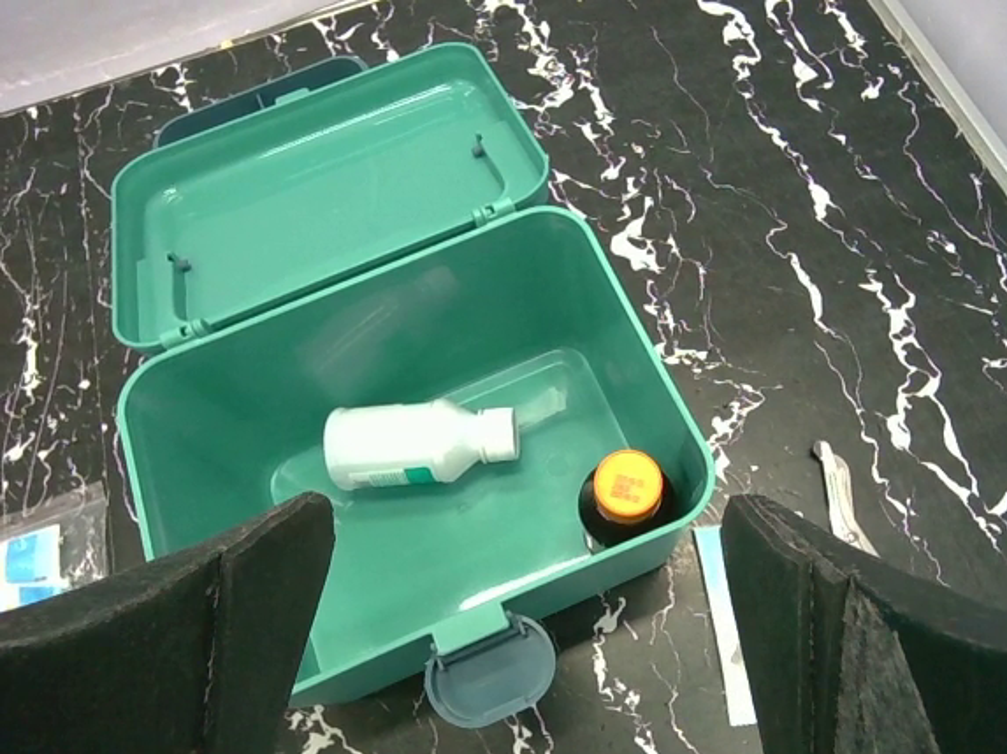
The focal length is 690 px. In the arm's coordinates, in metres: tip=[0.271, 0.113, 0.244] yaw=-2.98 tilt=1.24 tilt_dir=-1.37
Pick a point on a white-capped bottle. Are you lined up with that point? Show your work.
White-capped bottle: pixel (396, 443)
Spot straight below the gripper: (573, 583)
Offset right in the picture ≈ -0.097 m
Offset up in the picture ≈ 0.084 m
Picture right, in the arm's axes = (cos(yaw), sin(yaw)) = (cos(-2.98), sin(-2.98)) = (-0.987, -0.161)
Picture up, in the arm's axes = (-sin(yaw), cos(yaw)) = (0.161, -0.987)
Move = offset right × picture right + offset up × picture up = -0.097 × (-0.987, -0.161) + 0.084 × (0.161, -0.987) = (0.109, -0.067) m
Target = tip + move = (0.271, 0.113) + (0.109, -0.067) = (0.380, 0.046) m
Distance to move = √(0.109² + (-0.067)²) = 0.128 m
Lined up (within 0.02 m)? 0.128 ≥ 0.02, so no
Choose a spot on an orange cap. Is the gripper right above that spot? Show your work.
Orange cap: pixel (626, 478)
Spot straight below the gripper: (573, 583)
Offset right in the picture ≈ 0.021 m
Offset up in the picture ≈ 0.044 m
Picture right, in the arm's axes = (cos(yaw), sin(yaw)) = (cos(-2.98), sin(-2.98)) = (-0.987, -0.161)
Picture up, in the arm's axes = (-sin(yaw), cos(yaw)) = (0.161, -0.987)
Move = offset right × picture right + offset up × picture up = 0.021 × (-0.987, -0.161) + 0.044 × (0.161, -0.987) = (-0.014, -0.047) m
Target = tip + move = (0.271, 0.113) + (-0.014, -0.047) = (0.257, 0.066) m
Distance to move = √((-0.014)² + (-0.047)²) = 0.049 m
Lined up (within 0.02 m)? 0.049 ≥ 0.02, so no
